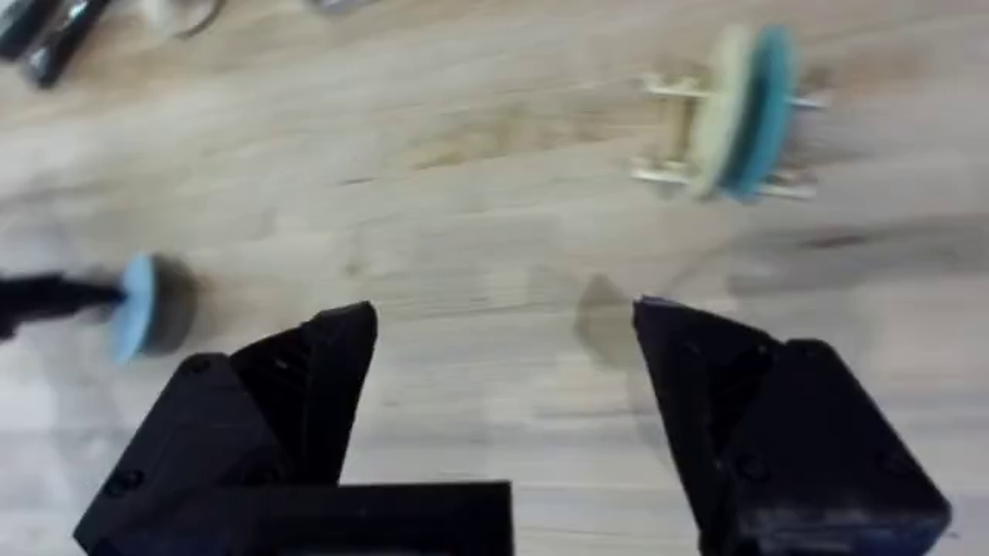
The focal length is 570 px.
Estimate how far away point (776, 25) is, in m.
0.44
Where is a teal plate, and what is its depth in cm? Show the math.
Location: (761, 144)
Endpoints: (745, 199), (785, 29)
Span in the image = √((785 - 745)² + (199 - 29)²) = 175 px
Actual span ≈ 10.4 cm
Depth = focal length · actual span / span in the image = 570 · 10.4 / 175 = 33.9 cm
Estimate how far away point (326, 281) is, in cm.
54.0
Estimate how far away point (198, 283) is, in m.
0.58
